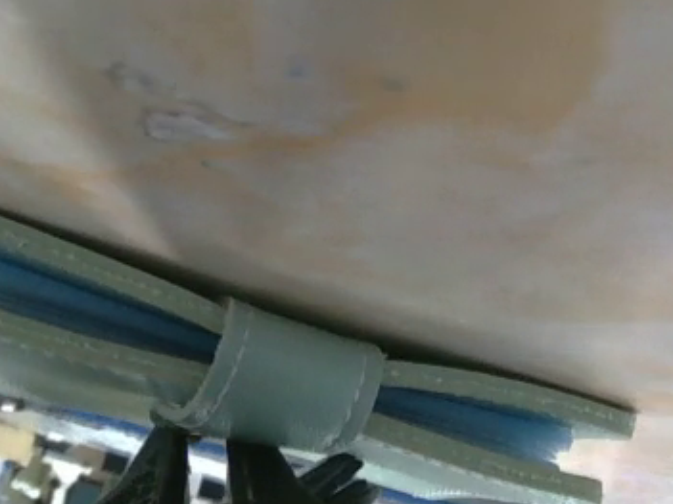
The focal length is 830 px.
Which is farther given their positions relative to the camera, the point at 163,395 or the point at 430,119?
the point at 163,395

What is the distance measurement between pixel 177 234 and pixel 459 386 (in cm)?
4.3

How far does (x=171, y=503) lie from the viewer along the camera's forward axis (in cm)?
10.2

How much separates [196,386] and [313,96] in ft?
0.224

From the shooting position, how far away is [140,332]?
108 millimetres

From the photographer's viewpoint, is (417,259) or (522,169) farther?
(417,259)

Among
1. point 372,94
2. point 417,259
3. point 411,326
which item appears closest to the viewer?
point 372,94

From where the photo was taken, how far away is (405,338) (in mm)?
105

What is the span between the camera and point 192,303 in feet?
0.335

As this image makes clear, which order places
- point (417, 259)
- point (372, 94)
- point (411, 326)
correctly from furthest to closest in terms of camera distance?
point (411, 326) → point (417, 259) → point (372, 94)

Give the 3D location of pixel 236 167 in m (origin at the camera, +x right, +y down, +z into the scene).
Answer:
(-0.008, -0.006, 0.064)

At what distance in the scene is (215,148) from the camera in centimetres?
6.2

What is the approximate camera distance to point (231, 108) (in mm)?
54

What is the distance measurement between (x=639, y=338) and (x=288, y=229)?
0.110 feet

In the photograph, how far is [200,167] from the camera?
66 mm

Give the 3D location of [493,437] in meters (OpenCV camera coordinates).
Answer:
(0.022, 0.027, 0.122)

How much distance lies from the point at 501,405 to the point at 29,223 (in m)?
0.065

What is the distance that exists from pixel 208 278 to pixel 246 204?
3.3cm

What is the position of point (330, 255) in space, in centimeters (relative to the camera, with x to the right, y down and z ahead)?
(-0.1, 0.0, 8.0)

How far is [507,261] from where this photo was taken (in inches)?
2.65

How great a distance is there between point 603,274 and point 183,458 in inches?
2.90

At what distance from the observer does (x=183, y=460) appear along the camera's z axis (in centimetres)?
11.7
